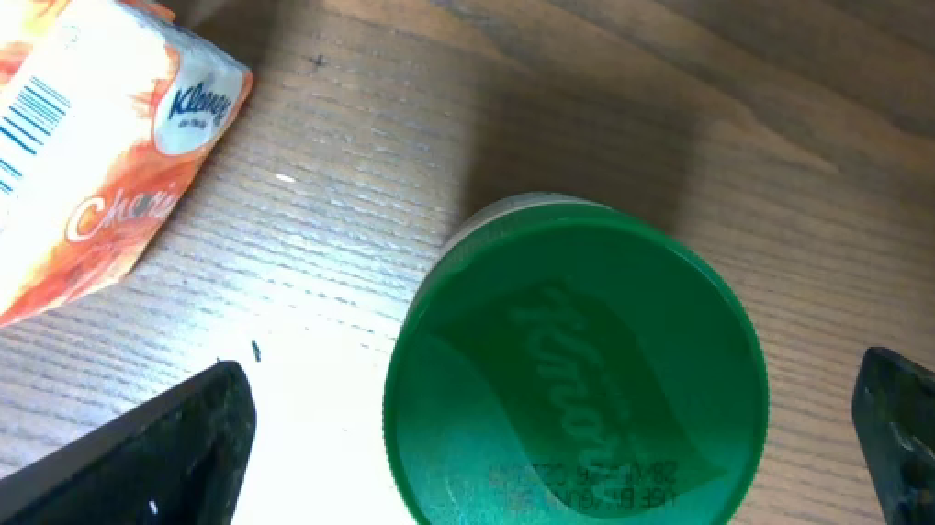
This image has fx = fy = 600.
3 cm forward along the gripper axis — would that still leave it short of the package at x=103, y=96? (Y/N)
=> Y.
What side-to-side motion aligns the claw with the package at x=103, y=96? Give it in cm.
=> 8.9 cm to the left.
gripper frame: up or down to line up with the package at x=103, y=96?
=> Up.
